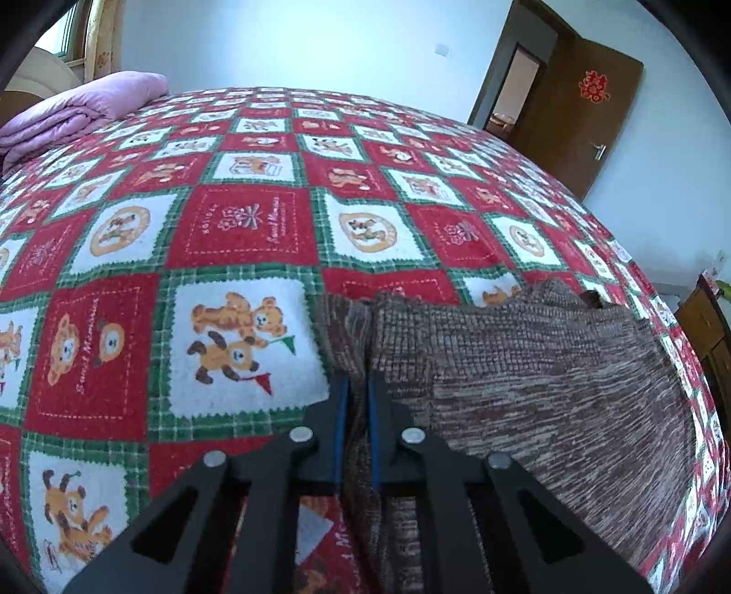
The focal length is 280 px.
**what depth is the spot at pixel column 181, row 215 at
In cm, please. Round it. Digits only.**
17

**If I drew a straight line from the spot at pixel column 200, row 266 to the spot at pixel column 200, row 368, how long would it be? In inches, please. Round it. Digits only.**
3

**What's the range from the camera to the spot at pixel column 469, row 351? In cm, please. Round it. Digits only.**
15

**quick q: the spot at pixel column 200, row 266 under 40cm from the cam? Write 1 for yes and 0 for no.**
1

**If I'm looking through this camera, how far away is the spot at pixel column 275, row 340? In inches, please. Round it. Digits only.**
5

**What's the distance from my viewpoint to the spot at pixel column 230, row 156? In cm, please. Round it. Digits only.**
25

